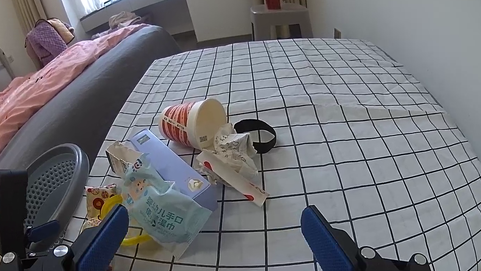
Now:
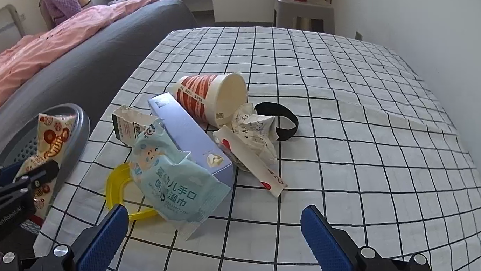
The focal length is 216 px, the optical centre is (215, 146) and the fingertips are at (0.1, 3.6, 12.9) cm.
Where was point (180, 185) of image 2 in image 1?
[167, 211]
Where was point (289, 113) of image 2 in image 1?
[267, 126]
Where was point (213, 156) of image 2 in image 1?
[193, 181]
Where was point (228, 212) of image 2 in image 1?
[218, 225]
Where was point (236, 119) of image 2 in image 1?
[216, 141]
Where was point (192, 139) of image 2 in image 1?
[174, 168]
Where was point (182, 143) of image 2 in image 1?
[165, 173]
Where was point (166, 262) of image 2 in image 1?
out of view
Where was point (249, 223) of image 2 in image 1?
[239, 233]
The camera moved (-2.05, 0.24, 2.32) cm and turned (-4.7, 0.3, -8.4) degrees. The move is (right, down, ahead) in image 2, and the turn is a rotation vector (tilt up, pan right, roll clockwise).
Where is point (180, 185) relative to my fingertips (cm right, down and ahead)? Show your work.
Same point in image 1: (167, 211)
Lens distortion: too large to triangulate
Depth: about 16.1 cm
Right of the camera = (x - centre x) * depth / focal length = (180 - 215) * 16.1 / 216 = -2.6 cm
Down from the camera = (y - centre y) * depth / focal length = (185 - 146) * 16.1 / 216 = 2.9 cm
From the fingertips = (right, down, depth) - fingertips = (-2.6, 2.9, 16.1) - (0.1, 3.6, 12.9) = (-2.7, -0.7, 3.2) cm
Between the fingers? no
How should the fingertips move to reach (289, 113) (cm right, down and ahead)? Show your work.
Same point in image 1: (267, 126)
Lens distortion: too large to triangulate
Depth: about 26.4 cm
Right of the camera: about 9.5 cm
Down from the camera: about -4.3 cm
From the fingertips = (right, down, depth) - fingertips = (9.5, -4.3, 26.4) - (0.1, 3.6, 12.9) = (9.4, -7.9, 13.5) cm
Between the fingers? no
